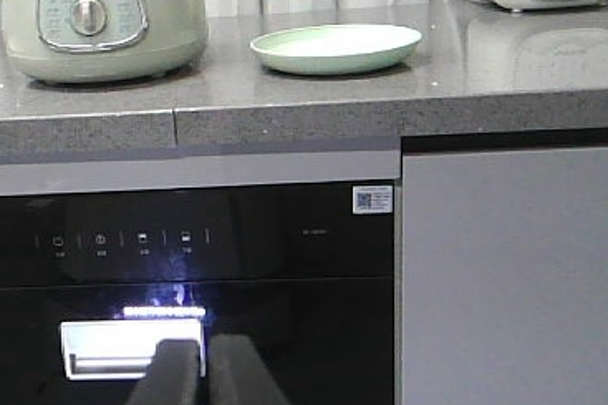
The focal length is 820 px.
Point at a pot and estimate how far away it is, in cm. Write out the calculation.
Position in the image: (115, 19)
Edges: (0, 28), (203, 6)
Size in pixels = sqrt((203 - 0)^2 + (28 - 6)^2) = 204 px
Actual size ≈ 23.8 cm
Depth = focal length * actual size / size in pixels = 820 * 23.8 / 204 = 95.7 cm
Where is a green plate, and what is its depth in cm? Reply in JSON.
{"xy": [307, 42], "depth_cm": 103.4}
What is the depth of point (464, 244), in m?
0.857
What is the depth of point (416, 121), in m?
0.804
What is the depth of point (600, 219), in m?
0.832
